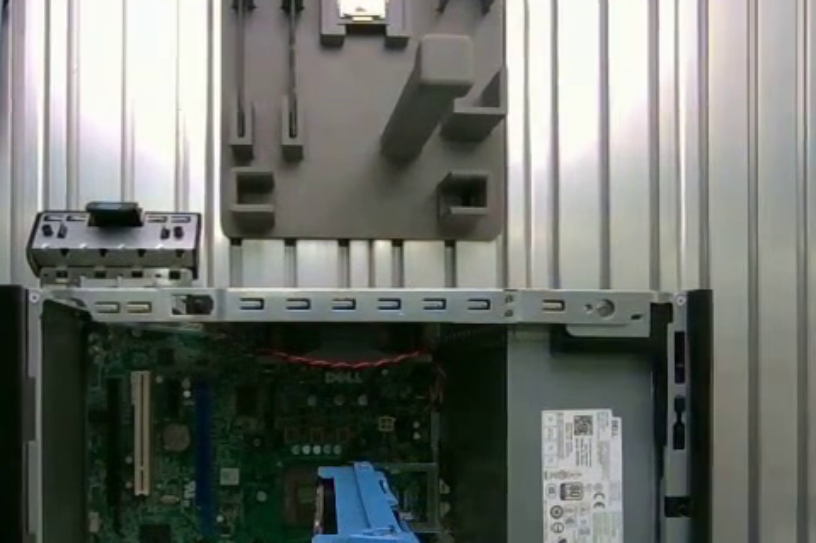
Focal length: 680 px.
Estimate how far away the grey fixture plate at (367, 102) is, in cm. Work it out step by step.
Physical size ≈ 20.1 cm
Edges: (222, 95), (506, 95)
Size in pixels = 506 - 222 = 284 px
Depth = focal length · physical size / size in pixels = 680 · 20.1 / 284 = 48.1 cm
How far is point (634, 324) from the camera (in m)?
0.34
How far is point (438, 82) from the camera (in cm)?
35.8
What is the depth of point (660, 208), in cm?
51.6
